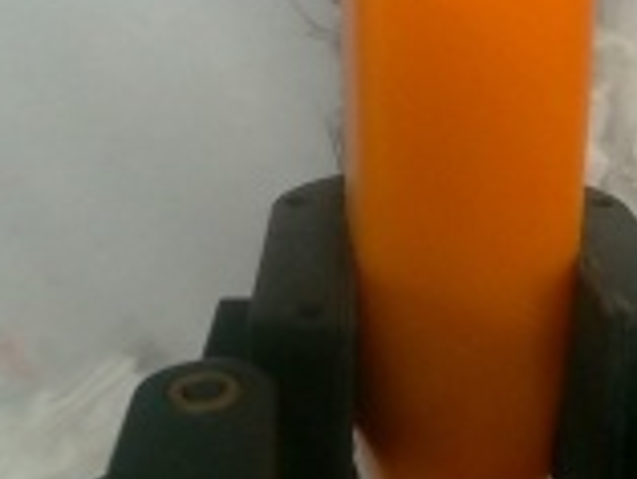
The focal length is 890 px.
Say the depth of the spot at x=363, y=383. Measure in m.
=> Somewhere near 0.092 metres.
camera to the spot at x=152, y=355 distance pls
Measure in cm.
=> 17.8 centimetres from the camera.
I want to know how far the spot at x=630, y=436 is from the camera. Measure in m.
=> About 0.076 metres from the camera.
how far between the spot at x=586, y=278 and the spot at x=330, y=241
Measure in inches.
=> It comes to 1.0 inches.
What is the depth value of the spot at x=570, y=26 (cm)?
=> Looks like 7.7 centimetres.
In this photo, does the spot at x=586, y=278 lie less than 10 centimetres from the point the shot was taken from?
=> yes
